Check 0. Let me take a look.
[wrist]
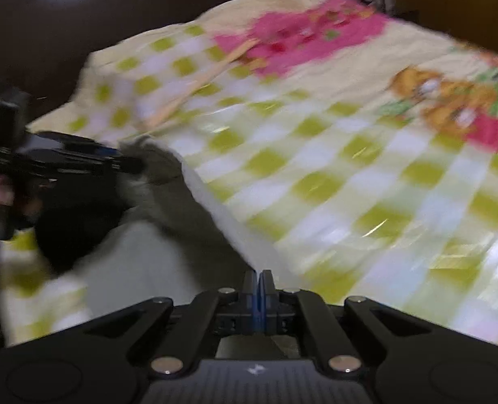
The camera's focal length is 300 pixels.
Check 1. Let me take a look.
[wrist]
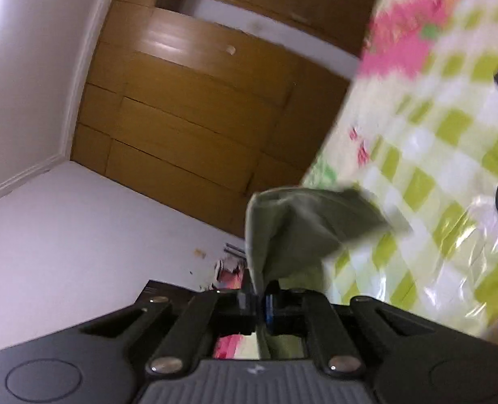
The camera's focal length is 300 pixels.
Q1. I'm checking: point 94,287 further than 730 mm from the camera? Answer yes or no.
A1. yes

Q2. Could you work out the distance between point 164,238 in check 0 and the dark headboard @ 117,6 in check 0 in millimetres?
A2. It comes to 828 mm.

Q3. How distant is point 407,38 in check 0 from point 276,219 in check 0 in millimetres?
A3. Straight line: 870 mm.

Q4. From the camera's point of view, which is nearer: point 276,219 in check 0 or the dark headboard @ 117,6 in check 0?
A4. Point 276,219 in check 0 is closer to the camera.

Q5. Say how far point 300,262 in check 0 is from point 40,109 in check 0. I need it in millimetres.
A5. 872 mm

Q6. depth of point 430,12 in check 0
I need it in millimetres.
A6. The depth is 1505 mm.

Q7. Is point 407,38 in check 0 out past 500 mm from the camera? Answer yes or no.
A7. yes

